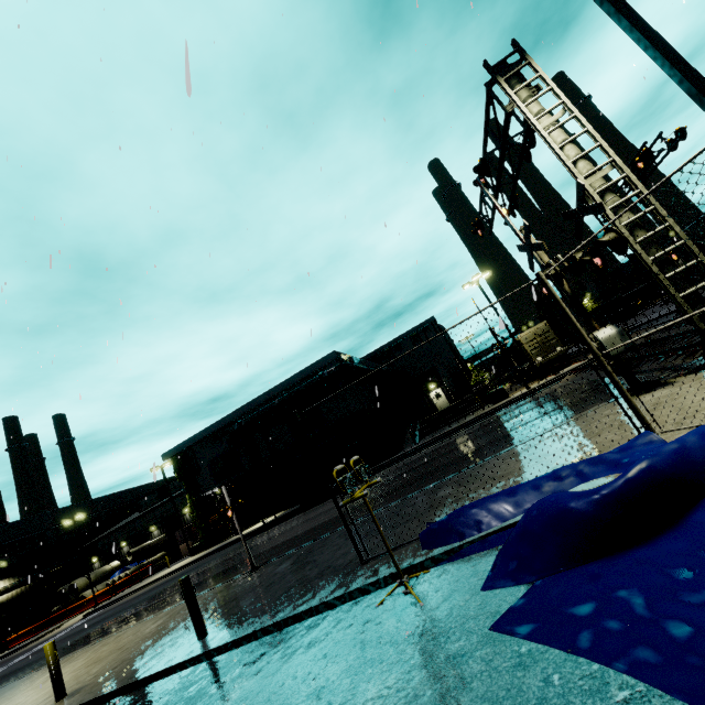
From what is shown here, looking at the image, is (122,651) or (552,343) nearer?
(122,651)

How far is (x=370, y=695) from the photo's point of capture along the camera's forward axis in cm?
324

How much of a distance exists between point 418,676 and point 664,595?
213 centimetres

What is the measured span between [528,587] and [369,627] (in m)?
2.09

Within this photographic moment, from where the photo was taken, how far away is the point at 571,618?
281 cm

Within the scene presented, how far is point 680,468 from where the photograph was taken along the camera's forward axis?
3.48 m

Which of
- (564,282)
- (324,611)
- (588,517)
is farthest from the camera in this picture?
(564,282)

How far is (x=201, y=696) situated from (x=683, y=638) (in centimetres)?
587

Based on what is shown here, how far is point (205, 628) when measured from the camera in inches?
280

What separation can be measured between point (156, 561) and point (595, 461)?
55.8 m

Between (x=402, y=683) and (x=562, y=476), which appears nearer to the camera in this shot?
(x=402, y=683)

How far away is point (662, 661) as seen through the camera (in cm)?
213

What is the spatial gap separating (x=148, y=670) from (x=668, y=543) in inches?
350

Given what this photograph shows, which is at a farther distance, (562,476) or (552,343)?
(552,343)

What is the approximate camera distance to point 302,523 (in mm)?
19172

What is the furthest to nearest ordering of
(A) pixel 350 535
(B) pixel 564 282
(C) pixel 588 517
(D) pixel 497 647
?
(B) pixel 564 282, (A) pixel 350 535, (C) pixel 588 517, (D) pixel 497 647

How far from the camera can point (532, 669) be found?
264 centimetres

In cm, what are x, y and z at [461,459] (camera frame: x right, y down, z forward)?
(418, 414, 1358)

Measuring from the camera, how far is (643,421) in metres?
5.39

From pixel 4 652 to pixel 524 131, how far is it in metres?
65.9

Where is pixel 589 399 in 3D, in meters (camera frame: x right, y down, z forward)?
(8.30, 1.64, 12.33)

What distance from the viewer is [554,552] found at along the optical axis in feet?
11.8

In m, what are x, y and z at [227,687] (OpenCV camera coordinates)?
(-1.71, 4.58, 4.81)
